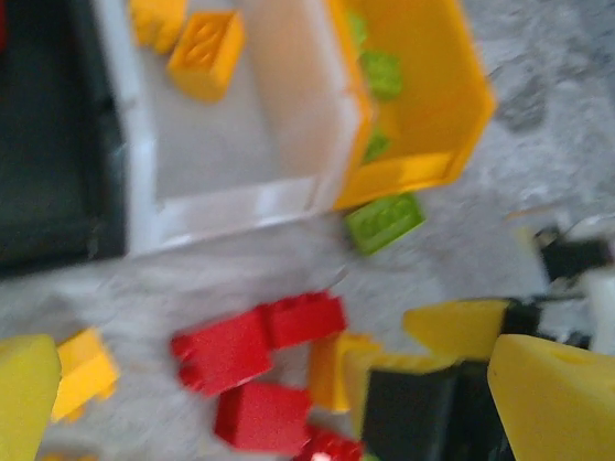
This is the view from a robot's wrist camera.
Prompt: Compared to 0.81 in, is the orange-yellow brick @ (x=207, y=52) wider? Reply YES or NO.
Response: YES

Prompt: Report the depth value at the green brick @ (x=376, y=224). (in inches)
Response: ~12.0 in

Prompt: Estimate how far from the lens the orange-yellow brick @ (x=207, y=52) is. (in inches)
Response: ~10.1 in

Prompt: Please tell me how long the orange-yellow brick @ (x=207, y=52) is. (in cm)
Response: ~5.3 cm

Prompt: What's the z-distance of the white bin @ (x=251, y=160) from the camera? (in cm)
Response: ~28.3 cm

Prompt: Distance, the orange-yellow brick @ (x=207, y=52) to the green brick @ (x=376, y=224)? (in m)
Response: ~0.161 m

